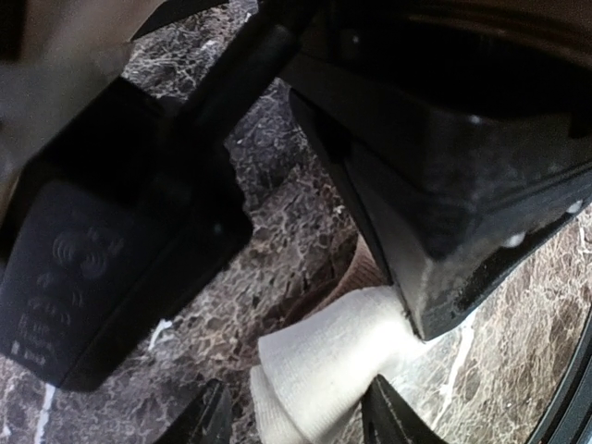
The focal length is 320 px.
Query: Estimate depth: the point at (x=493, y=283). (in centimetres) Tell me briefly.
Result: About 7.0 centimeters from the camera.
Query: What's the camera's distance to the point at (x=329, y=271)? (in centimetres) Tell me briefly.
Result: About 12.2 centimeters.
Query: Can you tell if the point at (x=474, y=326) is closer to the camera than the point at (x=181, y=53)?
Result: yes
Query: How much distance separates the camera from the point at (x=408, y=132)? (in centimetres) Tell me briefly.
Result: 2.9 centimeters or so.
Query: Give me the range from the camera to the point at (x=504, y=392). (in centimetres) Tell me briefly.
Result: Around 10.9 centimeters.
